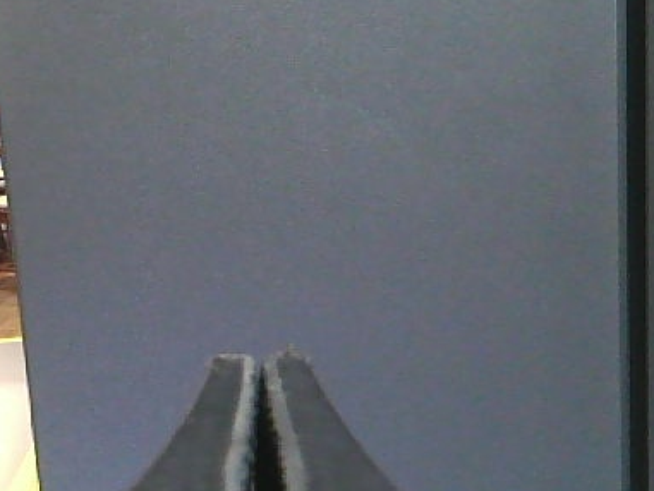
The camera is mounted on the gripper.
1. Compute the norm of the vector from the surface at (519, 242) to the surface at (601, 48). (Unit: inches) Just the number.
4.9
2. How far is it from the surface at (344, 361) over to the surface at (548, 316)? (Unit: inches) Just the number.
5.2
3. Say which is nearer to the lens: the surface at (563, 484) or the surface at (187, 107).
surface at (187, 107)
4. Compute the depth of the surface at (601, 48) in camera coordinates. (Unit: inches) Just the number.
20.4
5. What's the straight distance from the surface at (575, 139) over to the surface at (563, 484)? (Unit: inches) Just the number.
8.9
